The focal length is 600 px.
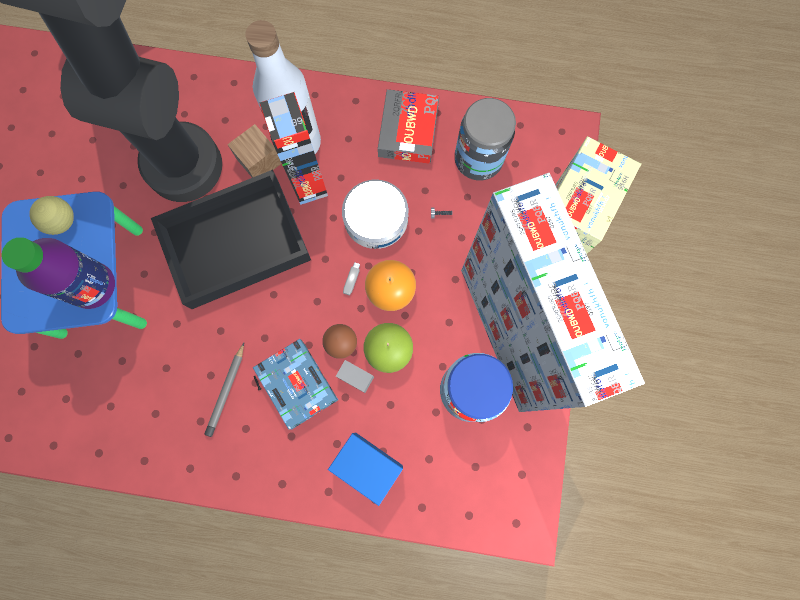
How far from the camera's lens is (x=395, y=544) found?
1.514 metres

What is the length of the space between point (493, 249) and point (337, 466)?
29.8 centimetres

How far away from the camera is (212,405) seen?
751 millimetres

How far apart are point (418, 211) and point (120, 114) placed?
0.370 m

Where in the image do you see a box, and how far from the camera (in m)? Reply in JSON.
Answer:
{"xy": [295, 384], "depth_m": 0.728}

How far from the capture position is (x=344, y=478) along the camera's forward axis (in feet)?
2.203

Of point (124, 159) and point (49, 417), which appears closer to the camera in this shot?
point (49, 417)

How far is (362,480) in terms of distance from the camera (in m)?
0.671

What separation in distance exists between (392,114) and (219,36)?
124.9 centimetres

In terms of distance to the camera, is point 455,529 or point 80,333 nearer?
point 455,529

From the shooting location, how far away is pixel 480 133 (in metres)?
0.709

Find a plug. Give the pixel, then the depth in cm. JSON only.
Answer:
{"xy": [351, 279], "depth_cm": 77.4}

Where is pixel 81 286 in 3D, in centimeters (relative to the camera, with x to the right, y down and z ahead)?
(-32.5, -1.4, 61.5)

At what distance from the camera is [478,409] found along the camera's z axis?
0.653 m

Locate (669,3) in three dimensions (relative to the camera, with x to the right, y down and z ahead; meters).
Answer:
(0.814, -0.895, 1.821)

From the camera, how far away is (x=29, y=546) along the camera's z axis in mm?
1512

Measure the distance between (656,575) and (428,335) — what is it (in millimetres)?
1144

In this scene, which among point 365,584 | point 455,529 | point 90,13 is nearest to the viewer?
point 90,13

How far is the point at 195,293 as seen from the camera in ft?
2.546
